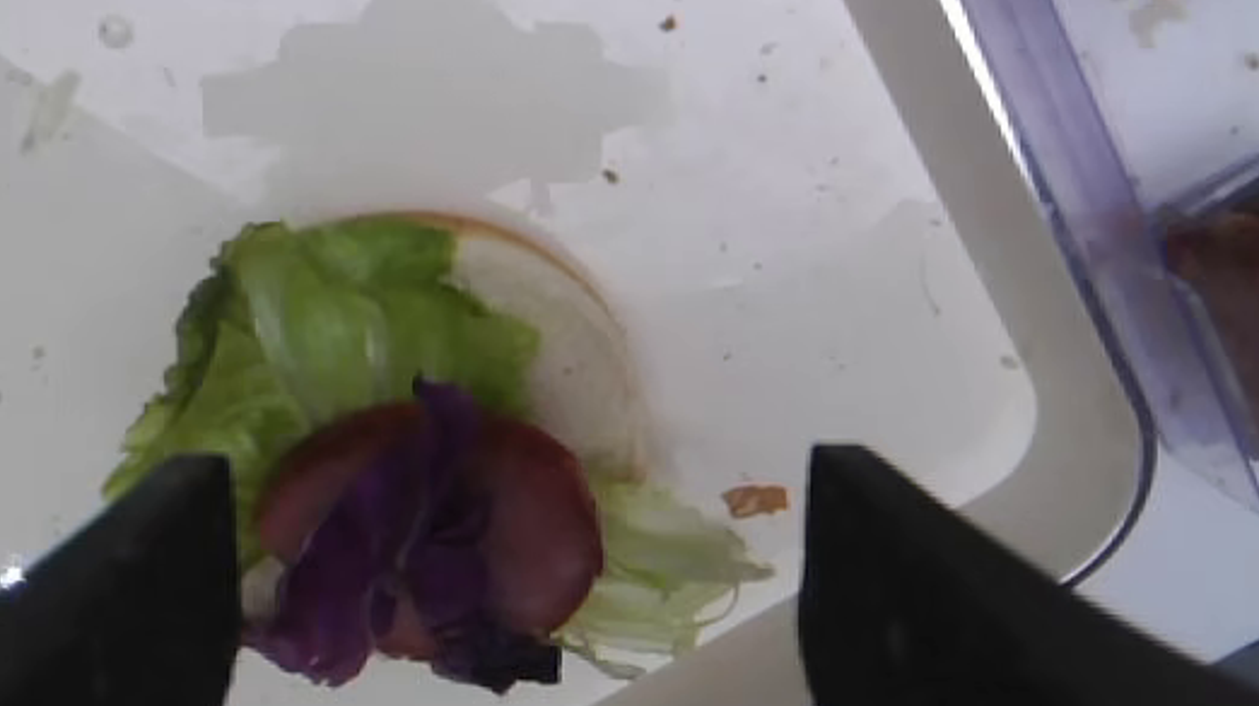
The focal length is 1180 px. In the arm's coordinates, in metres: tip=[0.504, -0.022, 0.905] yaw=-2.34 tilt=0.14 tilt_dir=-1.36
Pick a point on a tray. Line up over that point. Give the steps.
Tray: at (116, 3)
Where the gripper would land: (472, 286)
Gap right in the picture ≈ -0.061 m
Gap up in the picture ≈ 0.048 m
Picture right, in the arm's axes = (cos(yaw), sin(yaw)) = (cos(-2.34), sin(-2.34)) = (-0.696, -0.718)
Picture up, in the arm's axes = (-sin(yaw), cos(yaw)) = (0.718, -0.696)
Move = gap right * picture right + gap up * picture up = -0.061 * (-0.696, -0.718) + 0.048 * (0.718, -0.696) = (0.077, 0.010) m
Goal = tip + move = (0.504, -0.022) + (0.077, 0.010) = (0.581, -0.012) m
Distance to move = sqrt(0.077^2 + 0.010^2) = 0.078 m
Lined up before the move (within 0.02 m)? 0.078 >= 0.02, so no
